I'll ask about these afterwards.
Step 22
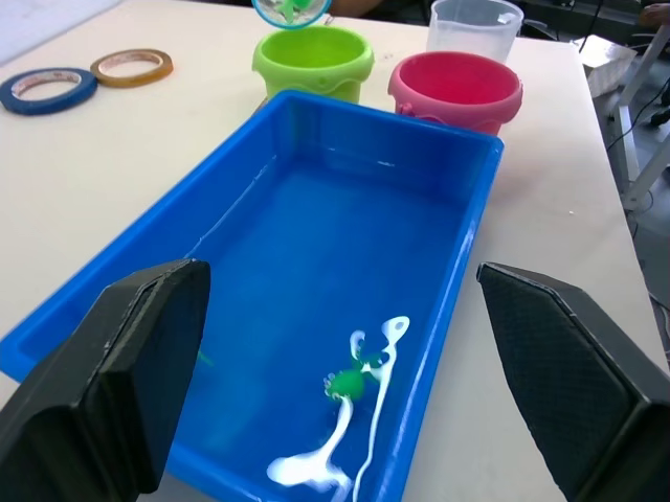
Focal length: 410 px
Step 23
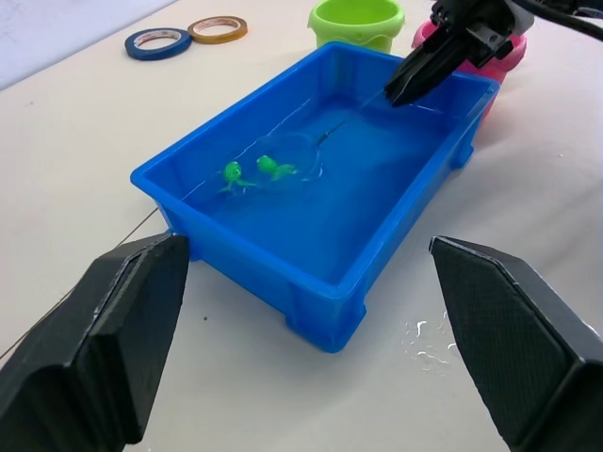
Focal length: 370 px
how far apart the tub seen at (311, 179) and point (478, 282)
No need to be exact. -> 25 centimetres
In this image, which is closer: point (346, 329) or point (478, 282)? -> Point (478, 282)
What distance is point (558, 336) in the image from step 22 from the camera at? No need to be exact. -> 7 centimetres
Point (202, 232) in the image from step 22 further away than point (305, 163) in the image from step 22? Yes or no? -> No
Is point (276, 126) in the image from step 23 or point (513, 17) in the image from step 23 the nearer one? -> Point (513, 17) in the image from step 23
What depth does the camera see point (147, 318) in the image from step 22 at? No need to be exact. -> 6 centimetres
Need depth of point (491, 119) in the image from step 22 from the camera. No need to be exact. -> 31 centimetres
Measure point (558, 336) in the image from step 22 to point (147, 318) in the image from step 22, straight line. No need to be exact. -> 7 centimetres
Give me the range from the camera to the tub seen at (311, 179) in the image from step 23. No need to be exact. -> 32 centimetres
